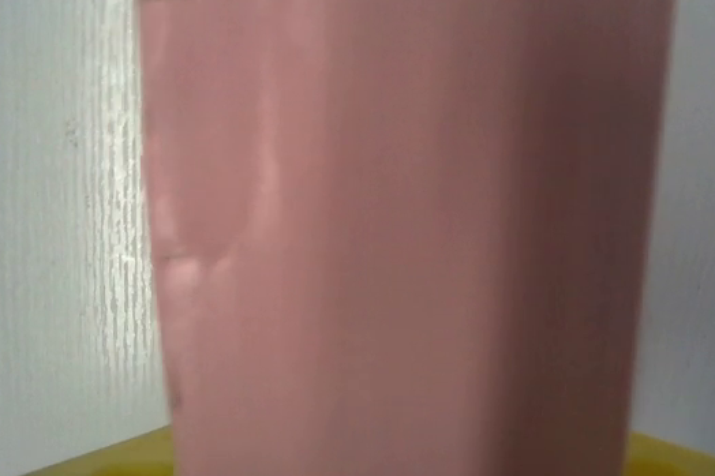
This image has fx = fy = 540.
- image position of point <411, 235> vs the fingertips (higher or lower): higher
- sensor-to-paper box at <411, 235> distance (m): 0.049
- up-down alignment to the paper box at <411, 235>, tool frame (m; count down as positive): -0.050
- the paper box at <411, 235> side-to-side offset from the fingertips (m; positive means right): 0.003
